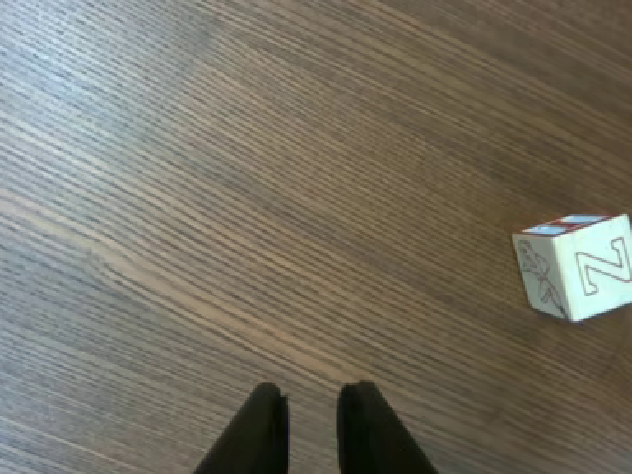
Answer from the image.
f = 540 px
- How far sideways must you move the gripper to be aligned with the plain white cube at pixel 576,252? Answer in mm. Roughly is fine. Use signs: + is right.
= +87
- From the camera, how far is the plain white cube at pixel 576,252? Answer in mm. Roughly is fine.
= 180
